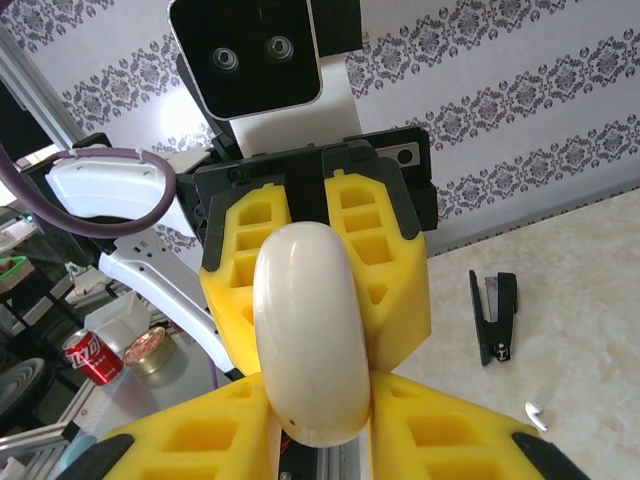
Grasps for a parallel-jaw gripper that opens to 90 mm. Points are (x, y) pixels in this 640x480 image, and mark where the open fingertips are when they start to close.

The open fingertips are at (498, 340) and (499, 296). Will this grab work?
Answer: No

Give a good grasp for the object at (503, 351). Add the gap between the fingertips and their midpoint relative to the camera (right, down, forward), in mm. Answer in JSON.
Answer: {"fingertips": [[469, 320], [525, 314]], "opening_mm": 72, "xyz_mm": [239, 100, 531]}

